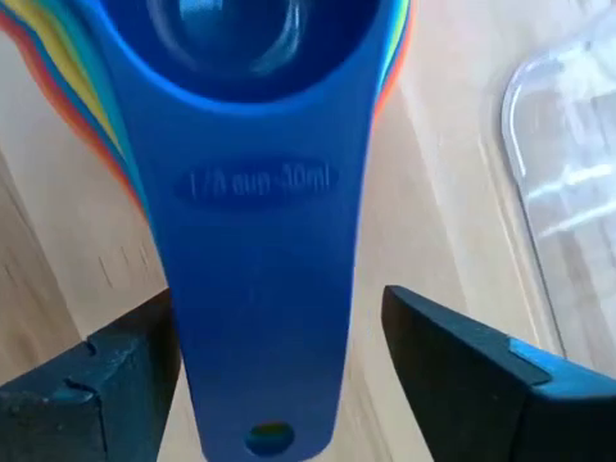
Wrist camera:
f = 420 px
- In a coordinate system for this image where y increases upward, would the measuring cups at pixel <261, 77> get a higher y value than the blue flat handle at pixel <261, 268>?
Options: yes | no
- yes
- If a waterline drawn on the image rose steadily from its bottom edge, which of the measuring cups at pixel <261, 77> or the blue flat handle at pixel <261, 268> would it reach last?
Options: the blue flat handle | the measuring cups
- the measuring cups
